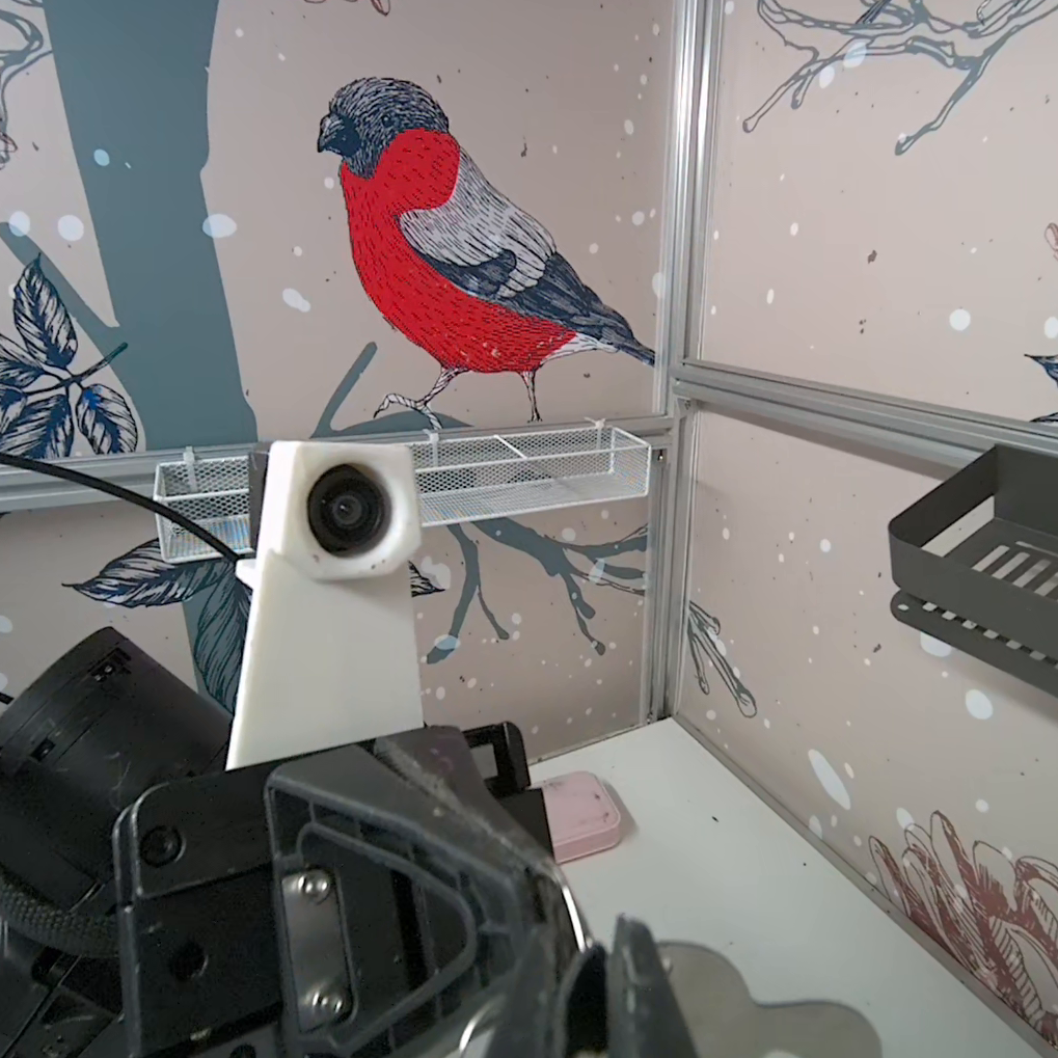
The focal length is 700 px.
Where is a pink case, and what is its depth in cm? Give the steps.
Position in the image: (582, 812)
Edge pixels: (568, 773), (593, 852)
Span in pixels = sqrt((593 - 568)**2 + (852 - 773)**2) = 83 px
Physical span ~ 8.6 cm
Distance = focal length * physical span / span in pixels = 700 * 8.6 / 83 = 72.5 cm
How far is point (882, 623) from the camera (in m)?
0.66
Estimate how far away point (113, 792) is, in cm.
20.4
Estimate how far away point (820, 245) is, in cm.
64.7
